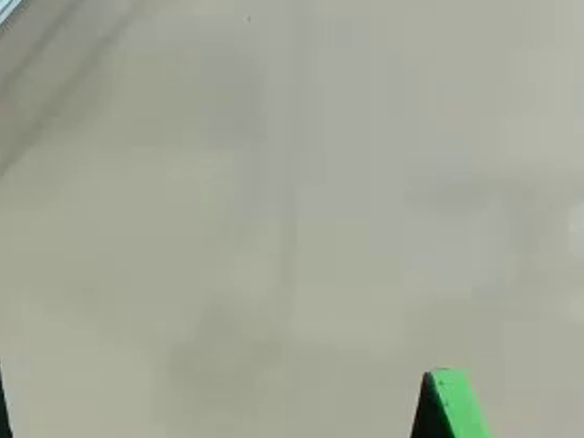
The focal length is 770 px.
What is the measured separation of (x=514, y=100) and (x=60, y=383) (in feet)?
0.69

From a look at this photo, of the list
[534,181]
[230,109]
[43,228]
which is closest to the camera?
[43,228]

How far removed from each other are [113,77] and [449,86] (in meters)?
0.13

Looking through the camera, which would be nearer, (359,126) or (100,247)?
(100,247)

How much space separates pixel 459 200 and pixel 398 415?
0.09 m

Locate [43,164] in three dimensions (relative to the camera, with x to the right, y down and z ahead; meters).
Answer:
(-0.086, -0.018, 0.255)

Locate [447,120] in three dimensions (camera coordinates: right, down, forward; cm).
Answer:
(6.2, -3.8, 29.9)

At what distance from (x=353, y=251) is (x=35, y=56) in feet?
0.45

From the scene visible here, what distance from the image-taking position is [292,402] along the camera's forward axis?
0.894ft

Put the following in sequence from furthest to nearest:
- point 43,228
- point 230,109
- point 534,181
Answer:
point 534,181, point 230,109, point 43,228

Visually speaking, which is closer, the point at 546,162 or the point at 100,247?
the point at 100,247

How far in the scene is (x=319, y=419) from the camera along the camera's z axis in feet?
0.90

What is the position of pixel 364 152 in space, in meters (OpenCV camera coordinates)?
(0.028, -0.025, 0.288)

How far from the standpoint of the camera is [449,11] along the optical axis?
0.30 m

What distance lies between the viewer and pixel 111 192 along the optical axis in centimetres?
26.1

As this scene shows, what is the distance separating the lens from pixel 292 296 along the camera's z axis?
276 millimetres

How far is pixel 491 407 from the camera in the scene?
0.965 ft

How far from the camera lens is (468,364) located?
11.53 inches

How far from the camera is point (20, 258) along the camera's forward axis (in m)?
0.25

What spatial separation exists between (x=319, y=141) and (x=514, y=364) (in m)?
0.12

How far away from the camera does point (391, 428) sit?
0.28 meters

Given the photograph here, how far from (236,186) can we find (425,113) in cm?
8.2
